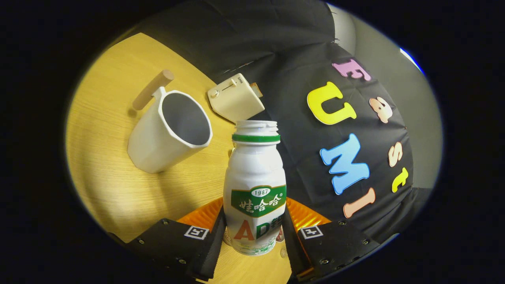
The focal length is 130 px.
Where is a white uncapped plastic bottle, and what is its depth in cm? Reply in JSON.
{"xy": [255, 185], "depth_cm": 8.7}
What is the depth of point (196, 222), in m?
0.080
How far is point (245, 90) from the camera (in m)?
0.395
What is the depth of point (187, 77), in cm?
38.1
